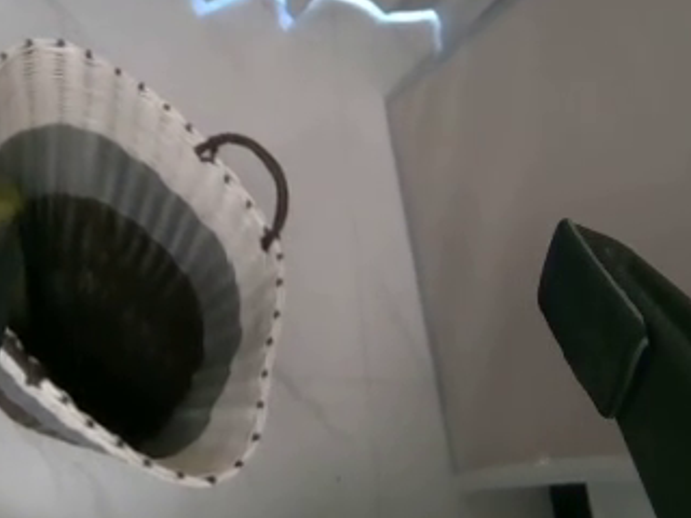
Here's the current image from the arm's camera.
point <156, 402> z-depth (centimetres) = 100.7
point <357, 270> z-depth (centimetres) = 135.7
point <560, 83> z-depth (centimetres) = 117.8
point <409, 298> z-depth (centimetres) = 138.9
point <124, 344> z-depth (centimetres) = 108.4
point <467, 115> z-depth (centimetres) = 134.4
